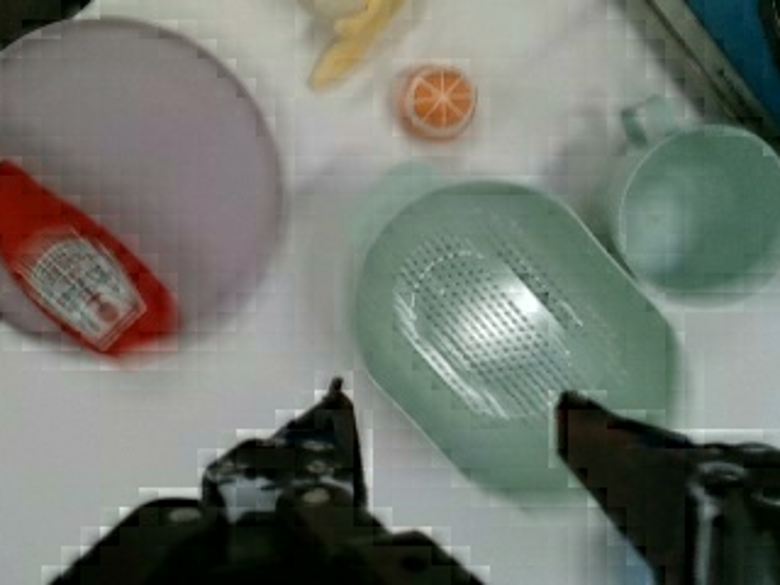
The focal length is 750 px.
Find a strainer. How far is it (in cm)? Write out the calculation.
Pixel: (515, 322)
Edge pixels: (413, 418), (606, 251)
Apparent span = √((606 − 413)² + (418 − 251)²) = 255 px
True span ≈ 17.9 cm
Distance = focal length × true span ÷ apparent span = 750 × 17.9 ÷ 255 = 52.6 cm
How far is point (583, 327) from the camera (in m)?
0.544
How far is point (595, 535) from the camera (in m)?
0.573
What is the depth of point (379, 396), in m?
0.575
